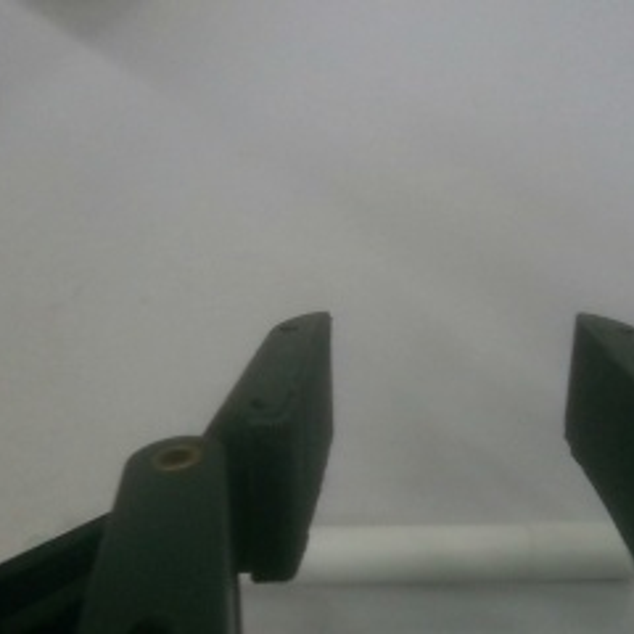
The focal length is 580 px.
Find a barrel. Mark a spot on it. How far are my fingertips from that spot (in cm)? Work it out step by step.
Where the fingertips would meet: at (446, 350), depth ≈ 11.2 cm
Barrel: at (437, 553), depth ≈ 14.1 cm
Forward = object depth − fingertip depth = 14.1 − 11.2 = 2.9 cm
Right of the fingertips ≈ 0.0 cm
Down from the fingertips ≈ 5.2 cm
Total distance = √(forward² + right² + down²) = √(2.9² + 0.0² + 5.2²) = 6.0 cm
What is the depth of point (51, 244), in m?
0.183
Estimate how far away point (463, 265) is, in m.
0.177
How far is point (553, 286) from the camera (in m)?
0.172
